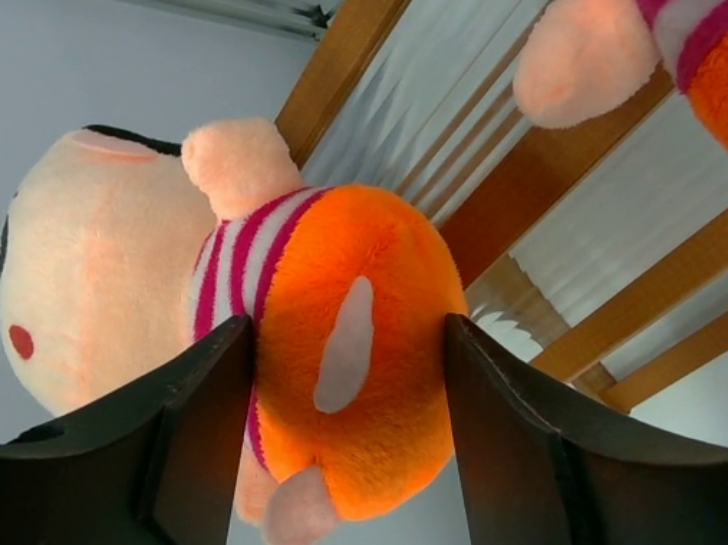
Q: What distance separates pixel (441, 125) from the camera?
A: roughly 17.9 centimetres
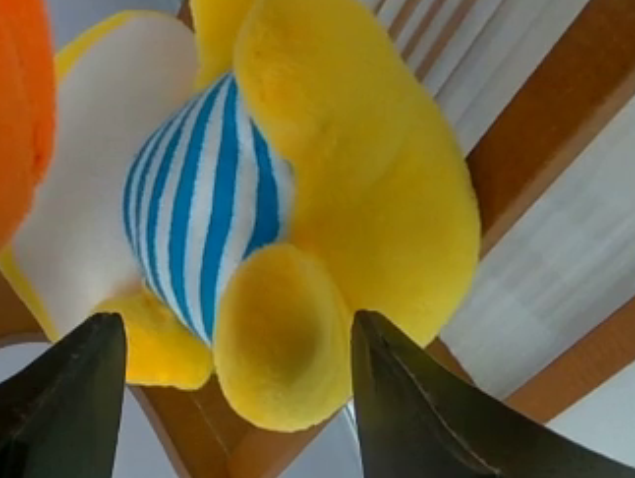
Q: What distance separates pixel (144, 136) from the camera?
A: roughly 22.3 centimetres
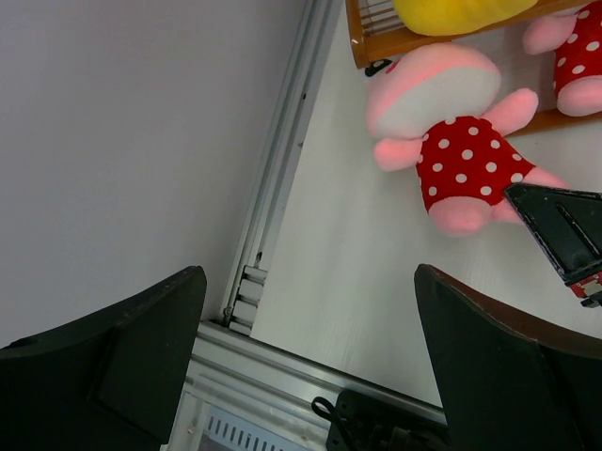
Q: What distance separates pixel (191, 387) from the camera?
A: roughly 48.0 centimetres
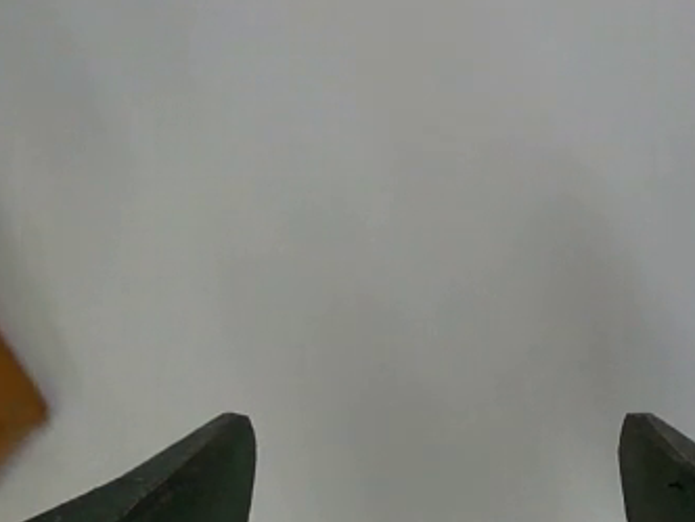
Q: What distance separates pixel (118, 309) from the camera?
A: roughly 39.8 centimetres
